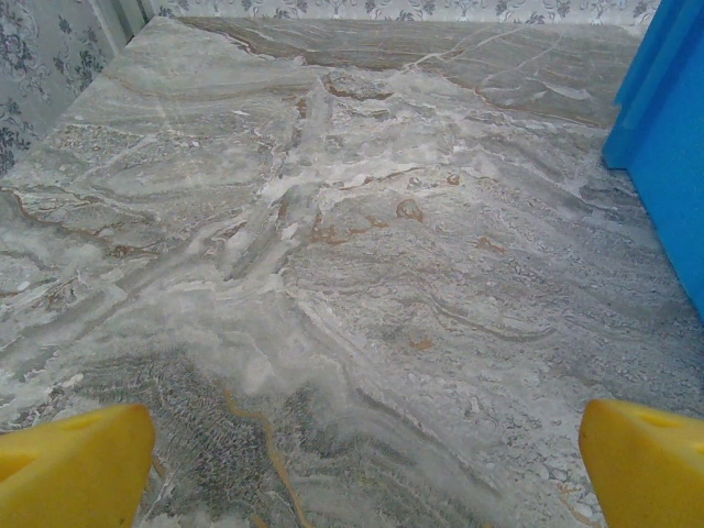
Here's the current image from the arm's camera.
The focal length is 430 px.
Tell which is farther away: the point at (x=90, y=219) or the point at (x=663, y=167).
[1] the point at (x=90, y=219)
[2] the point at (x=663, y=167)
1
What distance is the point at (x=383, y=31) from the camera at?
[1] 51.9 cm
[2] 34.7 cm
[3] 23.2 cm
2
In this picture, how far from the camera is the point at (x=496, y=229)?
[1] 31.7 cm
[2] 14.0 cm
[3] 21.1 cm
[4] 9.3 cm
3
